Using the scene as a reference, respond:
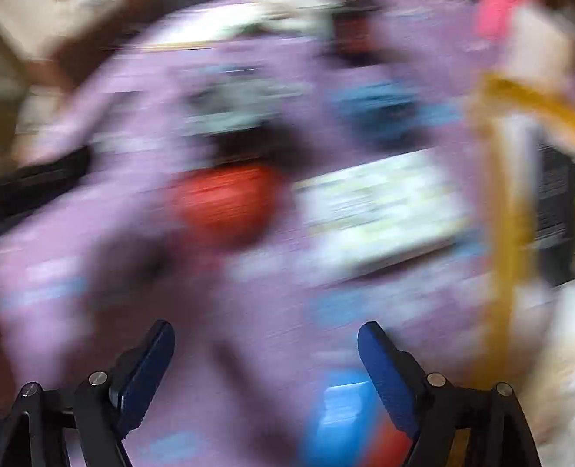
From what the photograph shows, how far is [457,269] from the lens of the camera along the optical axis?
123 millimetres

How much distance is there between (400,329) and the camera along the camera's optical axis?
0.382 ft

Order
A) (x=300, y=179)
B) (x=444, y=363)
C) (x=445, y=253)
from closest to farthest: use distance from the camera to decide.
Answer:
(x=444, y=363), (x=445, y=253), (x=300, y=179)

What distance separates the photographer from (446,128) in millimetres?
163

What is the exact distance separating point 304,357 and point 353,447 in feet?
0.178

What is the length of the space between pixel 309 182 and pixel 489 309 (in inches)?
5.10

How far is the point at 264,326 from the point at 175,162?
0.143 meters

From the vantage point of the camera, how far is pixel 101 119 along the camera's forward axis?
0.250 m

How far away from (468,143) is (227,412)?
0.758 ft

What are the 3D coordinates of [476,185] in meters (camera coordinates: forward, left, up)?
(0.141, -0.125, 0.033)

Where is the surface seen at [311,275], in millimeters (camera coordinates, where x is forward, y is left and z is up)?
(136, -13, -22)

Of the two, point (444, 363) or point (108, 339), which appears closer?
point (444, 363)

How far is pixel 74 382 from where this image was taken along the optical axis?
124 millimetres

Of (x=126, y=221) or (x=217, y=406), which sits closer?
(x=217, y=406)

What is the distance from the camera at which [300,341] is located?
12.3 cm

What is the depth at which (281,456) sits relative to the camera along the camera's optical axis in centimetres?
9.6

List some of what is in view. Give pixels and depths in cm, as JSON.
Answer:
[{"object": "red bag", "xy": [225, 207], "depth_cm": 13.0}]

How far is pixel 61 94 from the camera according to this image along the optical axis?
80.1 cm
